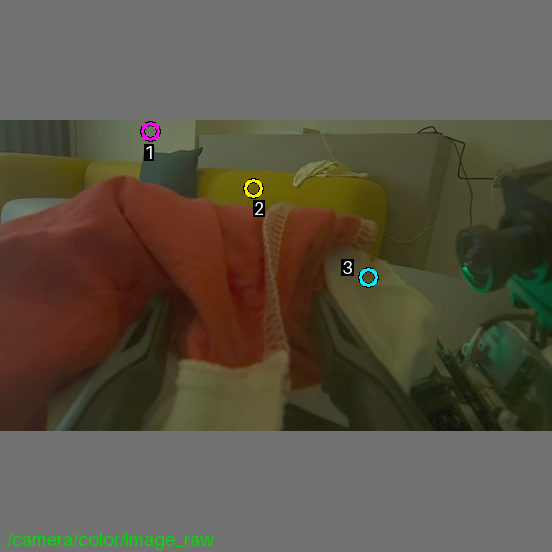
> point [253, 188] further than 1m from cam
Yes.
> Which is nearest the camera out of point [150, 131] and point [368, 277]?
Point [368, 277].
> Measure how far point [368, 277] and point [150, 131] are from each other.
2.81m.
